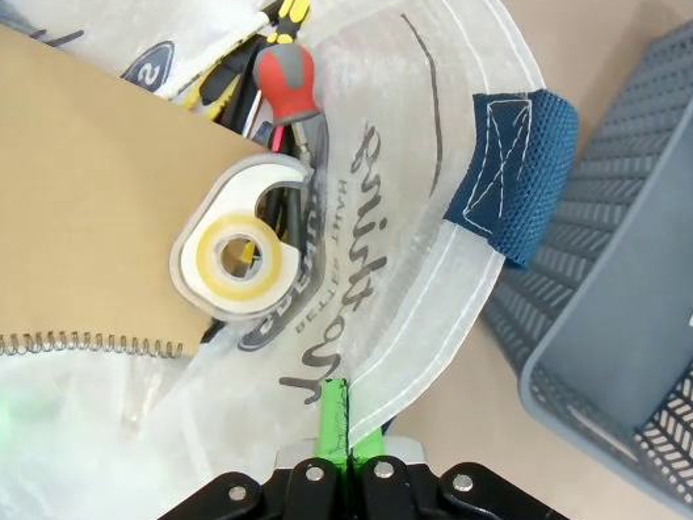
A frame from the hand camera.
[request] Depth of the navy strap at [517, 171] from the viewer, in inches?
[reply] approximately 3.6 in
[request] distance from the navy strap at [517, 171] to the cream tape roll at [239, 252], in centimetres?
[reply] approximately 20.8 cm
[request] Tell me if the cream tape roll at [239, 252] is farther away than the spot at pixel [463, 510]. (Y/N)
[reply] Y
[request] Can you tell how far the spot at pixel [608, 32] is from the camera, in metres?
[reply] approximately 0.292 m
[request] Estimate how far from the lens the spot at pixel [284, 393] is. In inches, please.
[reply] approximately 7.6 in
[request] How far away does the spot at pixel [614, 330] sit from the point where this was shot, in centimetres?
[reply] approximately 31.7 cm
